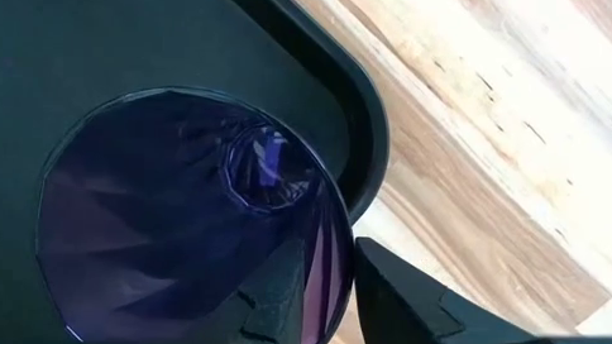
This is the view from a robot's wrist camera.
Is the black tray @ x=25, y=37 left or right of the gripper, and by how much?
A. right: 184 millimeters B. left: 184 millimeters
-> B.
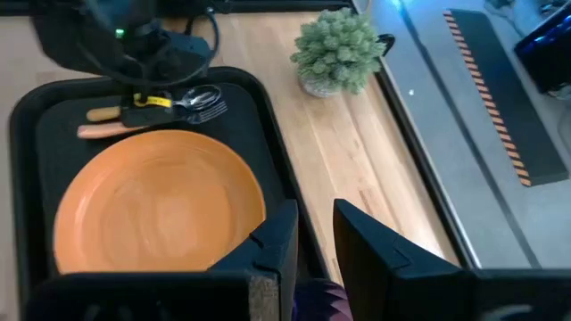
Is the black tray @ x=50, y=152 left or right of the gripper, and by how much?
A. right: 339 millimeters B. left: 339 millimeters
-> B.
